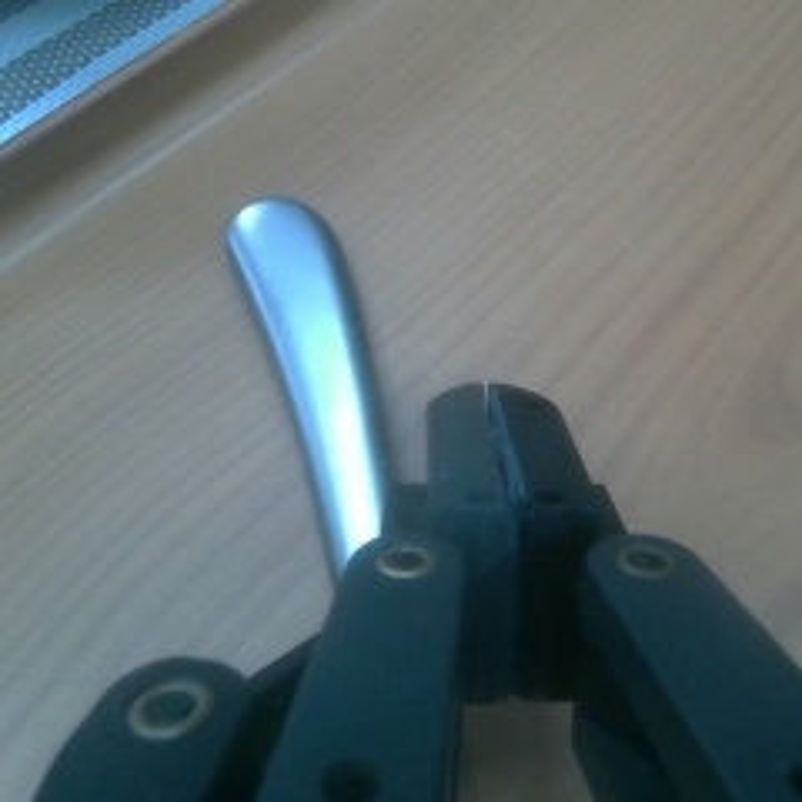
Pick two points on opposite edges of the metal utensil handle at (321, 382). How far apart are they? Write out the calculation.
Real span ~ 1.4 cm
Edges: (286, 394), (368, 367)
Apparent span = sqrt((368 - 286)**2 + (394 - 367)**2) = 86 px
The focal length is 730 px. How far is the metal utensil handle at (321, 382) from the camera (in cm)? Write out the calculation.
Distance = focal length * real span / apparent span = 730 * 1.4 / 86 = 11.9 cm
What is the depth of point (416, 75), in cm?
14.4
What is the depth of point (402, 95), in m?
0.14
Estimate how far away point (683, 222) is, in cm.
13.5
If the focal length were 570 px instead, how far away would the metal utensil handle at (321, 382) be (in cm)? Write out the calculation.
Distance = focal length * real span / apparent span = 570 * 1.4 / 86 = 9.3 cm
